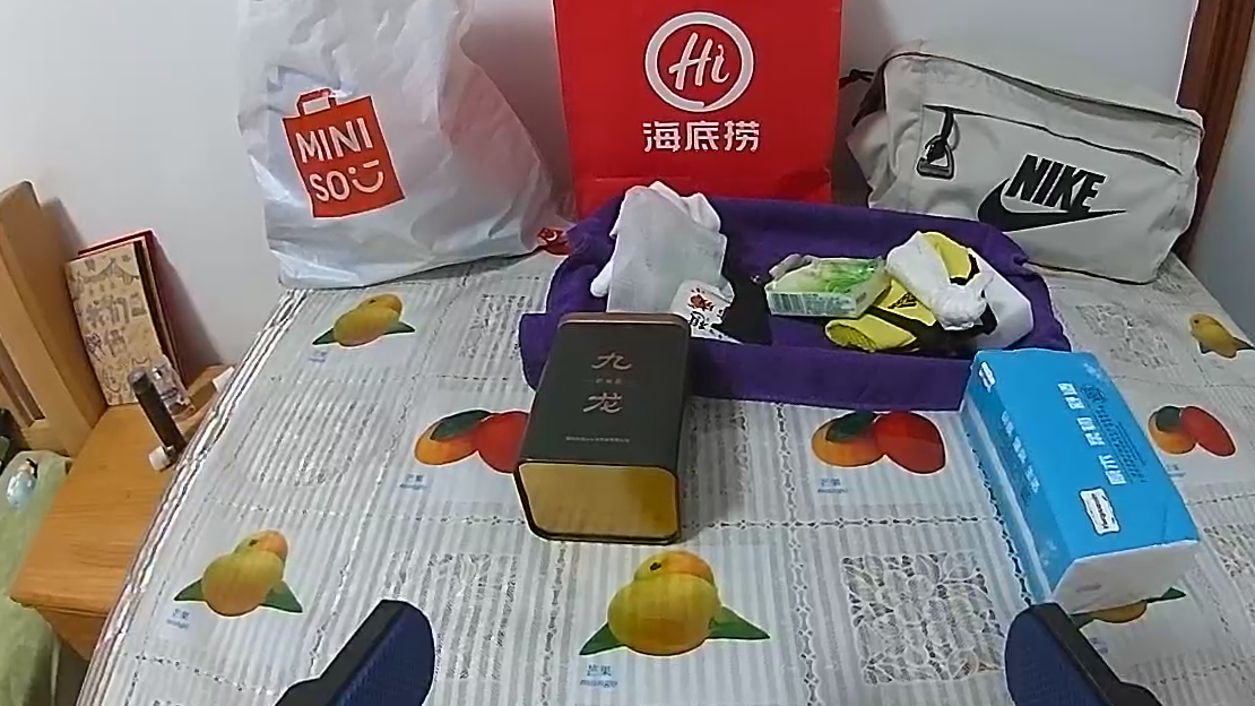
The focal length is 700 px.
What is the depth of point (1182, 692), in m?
0.284
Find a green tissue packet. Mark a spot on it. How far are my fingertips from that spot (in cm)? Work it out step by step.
Where the fingertips would meet: pixel (719, 591), depth ≈ 13.1 cm
Green tissue packet: pixel (829, 287), depth ≈ 46.2 cm
Ahead = object depth - fingertip depth = 46.2 - 13.1 = 33.1 cm
Right of the fingertips ≈ 7.4 cm
Down from the fingertips ≈ -11.8 cm
Straight-line distance = sqrt(ahead^2 + right^2 + down^2) = sqrt(33.1^2 + 7.4^2 + (-11.8)^2) = 35.9 cm
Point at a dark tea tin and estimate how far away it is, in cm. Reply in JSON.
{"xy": [608, 444], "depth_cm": 32.8}
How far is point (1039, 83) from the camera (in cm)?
52.3
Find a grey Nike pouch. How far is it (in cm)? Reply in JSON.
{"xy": [1031, 162], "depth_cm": 53.8}
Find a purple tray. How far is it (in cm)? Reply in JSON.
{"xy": [823, 376], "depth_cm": 42.9}
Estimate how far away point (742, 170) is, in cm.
56.6
